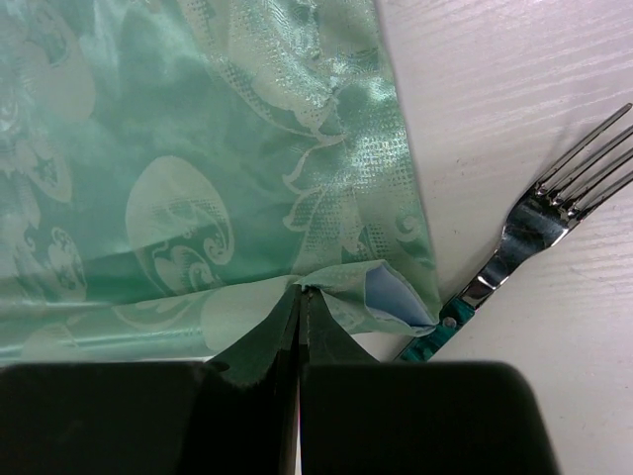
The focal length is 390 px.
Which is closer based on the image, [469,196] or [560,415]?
[469,196]

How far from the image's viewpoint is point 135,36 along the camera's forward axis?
191 millimetres

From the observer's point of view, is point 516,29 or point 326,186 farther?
point 326,186

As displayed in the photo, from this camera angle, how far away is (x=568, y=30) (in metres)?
0.137

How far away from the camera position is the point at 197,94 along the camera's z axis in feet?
0.627

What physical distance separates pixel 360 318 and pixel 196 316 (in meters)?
0.095

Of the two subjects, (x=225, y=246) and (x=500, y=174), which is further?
(x=225, y=246)

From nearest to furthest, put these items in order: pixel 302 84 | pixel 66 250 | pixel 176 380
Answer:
pixel 176 380 → pixel 302 84 → pixel 66 250

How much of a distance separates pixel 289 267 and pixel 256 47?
0.349 feet

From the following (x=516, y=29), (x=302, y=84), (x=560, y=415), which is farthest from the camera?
(x=560, y=415)

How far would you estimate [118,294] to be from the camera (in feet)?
0.853

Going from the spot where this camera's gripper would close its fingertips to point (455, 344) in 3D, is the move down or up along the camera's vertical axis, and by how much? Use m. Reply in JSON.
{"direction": "down", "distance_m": 0.034}

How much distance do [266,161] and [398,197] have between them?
65mm

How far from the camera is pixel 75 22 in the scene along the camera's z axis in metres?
0.205

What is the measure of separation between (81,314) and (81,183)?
0.292ft

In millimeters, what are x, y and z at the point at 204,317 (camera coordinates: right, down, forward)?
(-58, 39, 200)

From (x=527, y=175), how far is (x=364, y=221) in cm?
7.1

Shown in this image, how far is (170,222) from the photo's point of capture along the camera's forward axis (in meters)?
0.226

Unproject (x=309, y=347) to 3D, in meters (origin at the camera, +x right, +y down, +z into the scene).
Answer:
(-0.002, 0.023, 0.085)

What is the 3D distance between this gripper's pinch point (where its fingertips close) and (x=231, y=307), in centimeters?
6.0

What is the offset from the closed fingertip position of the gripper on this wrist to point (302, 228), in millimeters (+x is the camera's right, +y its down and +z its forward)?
(-3, -25, 47)

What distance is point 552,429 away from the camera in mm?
195

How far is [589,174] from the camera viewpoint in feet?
0.486

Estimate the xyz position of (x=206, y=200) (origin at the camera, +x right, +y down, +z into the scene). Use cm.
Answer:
(-6.1, -2.2, 21.2)

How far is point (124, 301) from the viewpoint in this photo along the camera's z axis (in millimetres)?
259

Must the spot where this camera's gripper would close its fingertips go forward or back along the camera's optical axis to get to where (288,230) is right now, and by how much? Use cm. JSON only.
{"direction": "forward", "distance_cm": 5.0}

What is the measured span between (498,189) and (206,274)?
0.526ft
